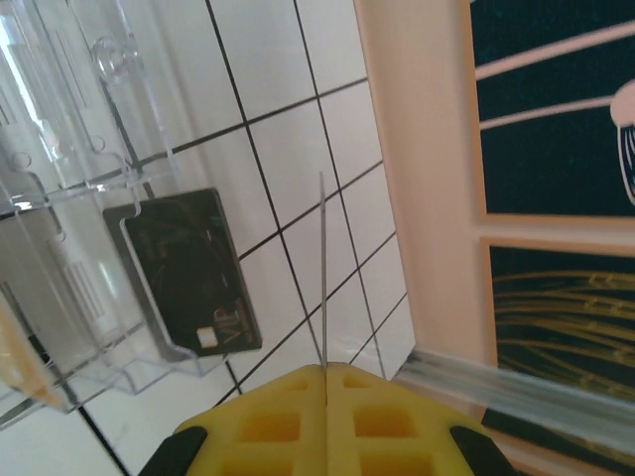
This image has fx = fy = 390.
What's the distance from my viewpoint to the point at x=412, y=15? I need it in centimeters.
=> 41.9 centimeters.
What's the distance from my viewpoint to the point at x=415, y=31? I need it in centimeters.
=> 42.4 centimeters.
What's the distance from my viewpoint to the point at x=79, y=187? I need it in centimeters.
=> 23.0 centimeters.
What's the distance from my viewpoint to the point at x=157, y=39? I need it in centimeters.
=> 26.0 centimeters.
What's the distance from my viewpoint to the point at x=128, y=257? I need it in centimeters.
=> 17.9 centimeters.
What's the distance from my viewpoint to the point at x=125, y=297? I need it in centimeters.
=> 25.2 centimeters.
